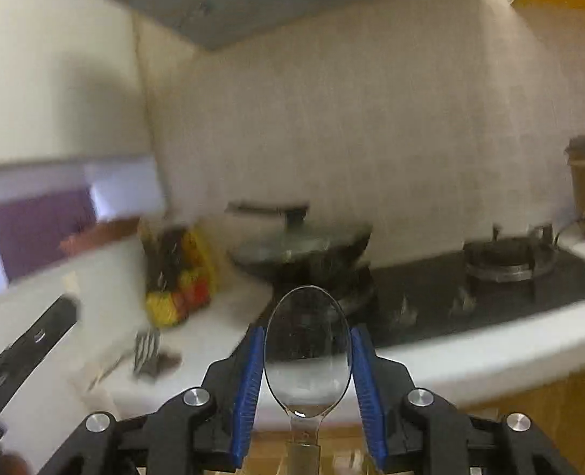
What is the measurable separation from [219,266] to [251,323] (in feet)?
1.314

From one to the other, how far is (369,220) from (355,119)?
0.289 metres

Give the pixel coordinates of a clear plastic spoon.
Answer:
(306, 353)

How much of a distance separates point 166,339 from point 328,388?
2.454 feet

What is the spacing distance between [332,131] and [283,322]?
0.851 metres

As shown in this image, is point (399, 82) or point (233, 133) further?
point (233, 133)

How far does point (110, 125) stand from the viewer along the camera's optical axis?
835mm

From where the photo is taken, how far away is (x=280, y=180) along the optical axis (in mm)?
962

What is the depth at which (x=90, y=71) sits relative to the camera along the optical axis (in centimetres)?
75.3

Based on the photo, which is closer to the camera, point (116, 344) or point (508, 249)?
point (508, 249)

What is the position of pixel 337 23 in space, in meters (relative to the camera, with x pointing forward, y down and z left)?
(0.823, -0.630, -0.123)

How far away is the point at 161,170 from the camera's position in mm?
1048

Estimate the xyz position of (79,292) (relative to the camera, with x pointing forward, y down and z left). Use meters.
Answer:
(0.640, 0.118, 0.491)

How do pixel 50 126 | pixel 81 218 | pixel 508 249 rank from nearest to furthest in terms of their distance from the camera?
1. pixel 508 249
2. pixel 50 126
3. pixel 81 218

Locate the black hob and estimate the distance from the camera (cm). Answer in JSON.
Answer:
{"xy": [499, 288], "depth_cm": 51.6}

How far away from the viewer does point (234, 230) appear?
3.380 ft

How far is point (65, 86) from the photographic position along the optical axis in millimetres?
662

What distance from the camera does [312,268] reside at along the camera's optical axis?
574mm

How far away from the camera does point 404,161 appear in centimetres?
87.0
